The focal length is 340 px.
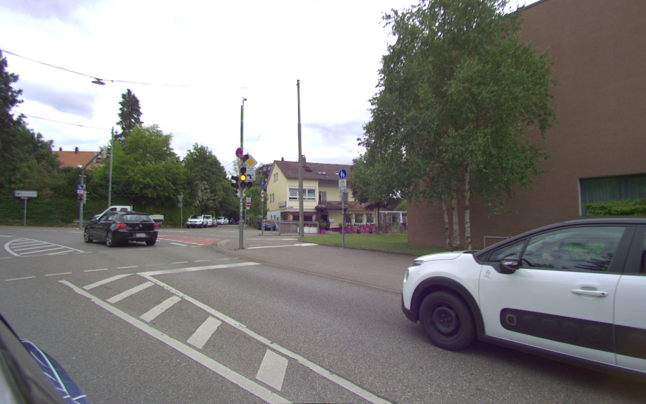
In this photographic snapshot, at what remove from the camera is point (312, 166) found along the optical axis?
51.9 m

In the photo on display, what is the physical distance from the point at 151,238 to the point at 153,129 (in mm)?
32266

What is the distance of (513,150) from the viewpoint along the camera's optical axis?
391 inches

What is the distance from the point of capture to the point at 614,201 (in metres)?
12.3

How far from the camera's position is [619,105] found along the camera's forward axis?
11.9 metres

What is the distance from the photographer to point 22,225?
30883 mm

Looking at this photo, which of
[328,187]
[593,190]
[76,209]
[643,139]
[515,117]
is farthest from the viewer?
[328,187]

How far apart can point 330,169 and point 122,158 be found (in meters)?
27.9

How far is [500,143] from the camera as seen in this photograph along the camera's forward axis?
32.3ft

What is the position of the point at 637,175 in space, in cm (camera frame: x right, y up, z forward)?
(1114, 84, 1172)

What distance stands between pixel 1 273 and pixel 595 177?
18519mm

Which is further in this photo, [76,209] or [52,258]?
[76,209]

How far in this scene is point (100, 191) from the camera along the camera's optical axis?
33814mm

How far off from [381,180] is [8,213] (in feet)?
118

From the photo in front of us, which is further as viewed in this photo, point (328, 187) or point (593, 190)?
point (328, 187)

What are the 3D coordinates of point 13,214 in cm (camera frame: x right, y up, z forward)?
(-2779, -120, 3061)

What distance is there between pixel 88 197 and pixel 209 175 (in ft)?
55.2

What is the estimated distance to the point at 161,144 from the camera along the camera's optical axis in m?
39.5

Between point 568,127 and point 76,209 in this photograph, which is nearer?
point 568,127

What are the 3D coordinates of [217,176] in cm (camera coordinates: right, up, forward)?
(-1502, 353, 5027)

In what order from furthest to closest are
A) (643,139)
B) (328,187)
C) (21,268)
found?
(328,187) > (643,139) > (21,268)

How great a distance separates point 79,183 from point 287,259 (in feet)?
103

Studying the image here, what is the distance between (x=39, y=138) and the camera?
54185mm
